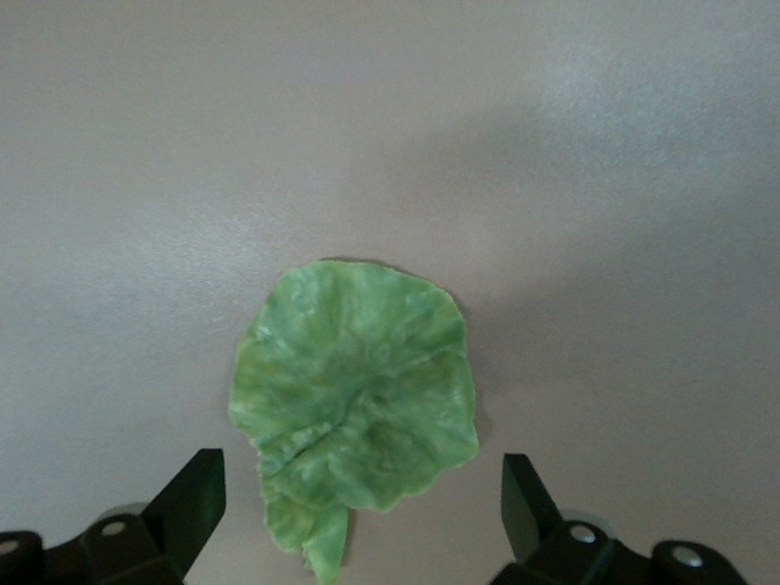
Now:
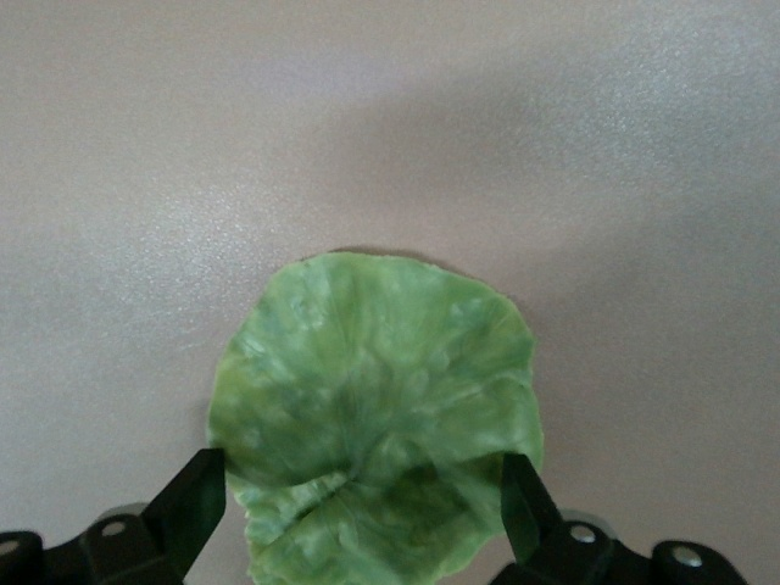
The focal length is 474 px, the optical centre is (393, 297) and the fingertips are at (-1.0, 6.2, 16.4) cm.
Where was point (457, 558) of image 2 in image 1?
[418, 484]
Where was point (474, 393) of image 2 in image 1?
[425, 361]
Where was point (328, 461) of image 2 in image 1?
[319, 412]
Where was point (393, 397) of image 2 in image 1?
[365, 364]
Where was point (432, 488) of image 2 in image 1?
[394, 429]
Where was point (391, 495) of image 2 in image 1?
[365, 434]
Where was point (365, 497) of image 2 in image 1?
[346, 436]
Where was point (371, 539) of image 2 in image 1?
[351, 465]
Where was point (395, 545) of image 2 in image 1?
[368, 470]
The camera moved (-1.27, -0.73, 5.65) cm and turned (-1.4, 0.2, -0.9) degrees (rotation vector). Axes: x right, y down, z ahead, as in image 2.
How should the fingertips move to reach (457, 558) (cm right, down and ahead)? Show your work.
In image 1: (418, 484)
Lens distortion: small
With the camera's turn undone = (418, 484) rotated by (1.4, -0.2, 0.9) degrees = (413, 471)
Disparity in y = 471 - 558 = -87 px
Pixels from centre = 471 - 297 = 174 px
Depth = (focal length × move down - pixels from centre × move ahead) / disparity = (474 × (-0.73) - 174 × 5.65) / (-87) = (-346.02 - 983.1) / (-87) = -1329.12 / (-87) = 15.3 cm
Right of the camera = (x - centre x) × depth / focal length = (457 - 393) × 15.3 / 474 = 2.1 cm
Down from the camera = (y - centre y) × depth / focal length = (558 - 297) × 15.3 / 474 = 8.4 cm
From the fingertips = (right, down, depth) - fingertips = (2.1, 8.4, 15.3) - (-1.0, 6.2, 16.4) = (3.1, 2.2, -1.1) cm
If I closed now, would that point be between the fingertips? no
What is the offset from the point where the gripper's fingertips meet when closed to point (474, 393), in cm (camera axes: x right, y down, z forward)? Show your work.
In image 1: (425, 361)
Lens distortion: small
With the camera's turn undone = (425, 361) rotated by (1.4, -0.2, 0.9) degrees = (422, 350)
Disparity in x = 422 - 474 = -52 px
Pixels from centre = 422 - 393 = 29 px
Depth = (focal length × move right - pixels from centre × move ahead) / disparity = (474 × (-1.27) - 29 × 5.65) / (-52) = (-601.98 - 163.85) / (-52) = -765.83 / (-52) = 14.7 cm
Right of the camera = (x - centre x) × depth / focal length = (474 - 393) × 14.7 / 474 = 2.5 cm
Down from the camera = (y - centre y) × depth / focal length = (393 - 297) × 14.7 / 474 = 3.0 cm
From the fingertips = (right, down, depth) - fingertips = (2.5, 3.0, 14.7) - (-1.0, 6.2, 16.4) = (3.5, -3.2, -1.7) cm
If I closed now, would that point be between the fingertips? no
